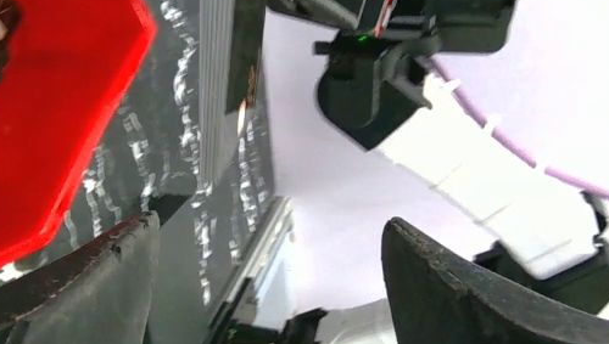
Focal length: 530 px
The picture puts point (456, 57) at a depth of 686mm.
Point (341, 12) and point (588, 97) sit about 549mm from each other.
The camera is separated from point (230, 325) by 652mm.
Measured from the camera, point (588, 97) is 665mm away.
